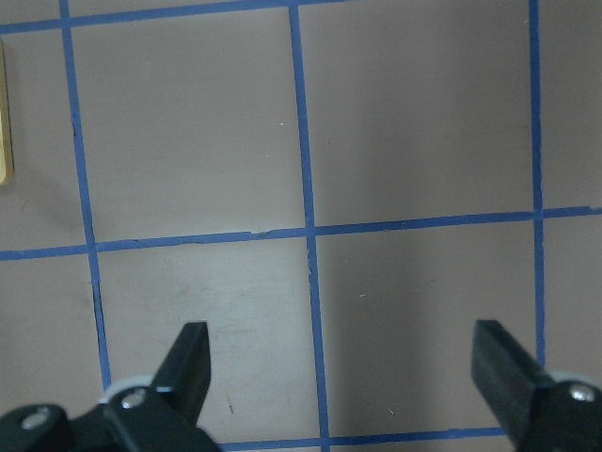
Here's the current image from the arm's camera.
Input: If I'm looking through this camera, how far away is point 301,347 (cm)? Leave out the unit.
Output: 48.4
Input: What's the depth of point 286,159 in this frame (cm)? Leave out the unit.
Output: 46.4
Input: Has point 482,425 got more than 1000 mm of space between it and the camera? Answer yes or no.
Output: no
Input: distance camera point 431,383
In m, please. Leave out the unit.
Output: 0.483
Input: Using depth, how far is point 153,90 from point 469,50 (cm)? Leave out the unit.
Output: 32.8
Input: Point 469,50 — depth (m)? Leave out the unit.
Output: 0.447
